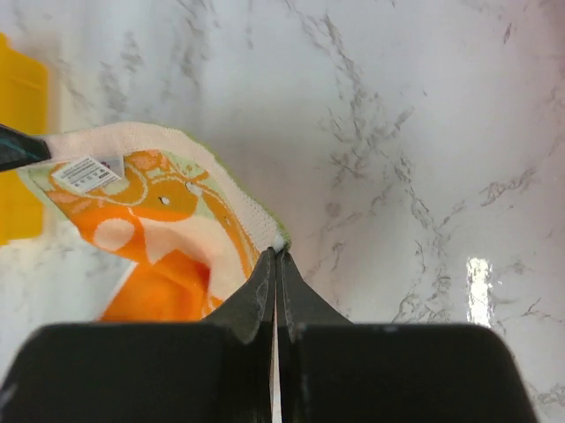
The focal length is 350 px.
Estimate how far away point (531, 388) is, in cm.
22.6
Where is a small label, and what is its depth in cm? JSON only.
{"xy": [85, 174], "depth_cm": 23.6}
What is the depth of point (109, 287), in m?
0.38
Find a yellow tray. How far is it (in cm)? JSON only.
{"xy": [22, 74], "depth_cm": 40.0}
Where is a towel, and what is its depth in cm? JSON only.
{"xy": [177, 216], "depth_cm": 26.4}
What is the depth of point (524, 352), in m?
0.23
